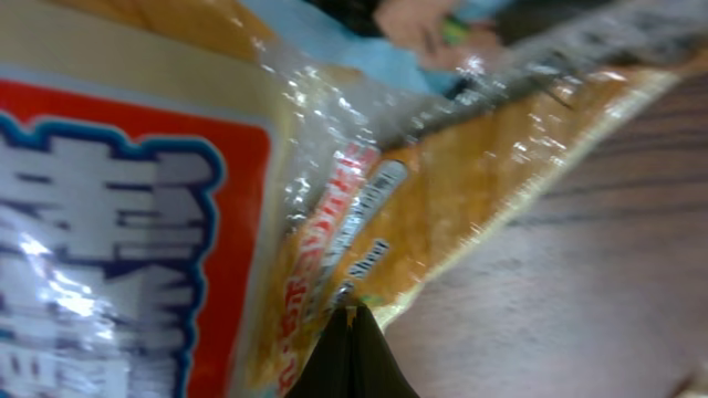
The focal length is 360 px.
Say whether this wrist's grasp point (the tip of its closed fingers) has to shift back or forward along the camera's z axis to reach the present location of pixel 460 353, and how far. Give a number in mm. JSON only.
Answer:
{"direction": "forward", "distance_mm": 34}

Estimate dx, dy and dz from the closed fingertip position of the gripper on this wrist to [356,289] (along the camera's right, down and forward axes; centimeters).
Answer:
(0.2, -0.9, 0.4)

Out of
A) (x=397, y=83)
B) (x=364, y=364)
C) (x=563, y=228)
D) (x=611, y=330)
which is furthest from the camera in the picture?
(x=611, y=330)

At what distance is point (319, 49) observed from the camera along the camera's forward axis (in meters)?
0.080

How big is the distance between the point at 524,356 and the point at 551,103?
0.097 meters

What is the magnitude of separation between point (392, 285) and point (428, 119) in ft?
0.156

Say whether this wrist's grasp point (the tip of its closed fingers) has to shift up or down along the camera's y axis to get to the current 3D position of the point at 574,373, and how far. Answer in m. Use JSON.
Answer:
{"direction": "down", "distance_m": 0.037}

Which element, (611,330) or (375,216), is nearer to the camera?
(375,216)

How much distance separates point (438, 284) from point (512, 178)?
4.0 centimetres

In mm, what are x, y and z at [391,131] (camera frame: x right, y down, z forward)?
(9, -17, 89)

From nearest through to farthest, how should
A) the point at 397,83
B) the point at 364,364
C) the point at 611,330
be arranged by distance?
the point at 364,364 < the point at 397,83 < the point at 611,330

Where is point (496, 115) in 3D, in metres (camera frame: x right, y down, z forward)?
(0.036, -0.021, 0.091)

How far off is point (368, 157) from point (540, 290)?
0.080 metres

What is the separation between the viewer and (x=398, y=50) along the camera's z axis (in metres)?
0.082

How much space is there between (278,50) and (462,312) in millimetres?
98

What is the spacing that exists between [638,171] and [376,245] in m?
0.083

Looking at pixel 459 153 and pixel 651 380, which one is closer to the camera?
pixel 459 153

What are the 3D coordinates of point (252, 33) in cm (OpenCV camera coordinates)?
(-2.2, -3.6, 7.7)

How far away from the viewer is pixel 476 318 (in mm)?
123

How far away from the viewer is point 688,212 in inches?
4.60

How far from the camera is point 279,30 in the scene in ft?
0.254

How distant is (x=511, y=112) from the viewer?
0.298 feet

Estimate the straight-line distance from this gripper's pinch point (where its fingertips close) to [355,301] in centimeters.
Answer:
0.8

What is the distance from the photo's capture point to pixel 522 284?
119 mm

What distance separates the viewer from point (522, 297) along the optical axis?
0.400ft

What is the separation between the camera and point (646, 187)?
110mm
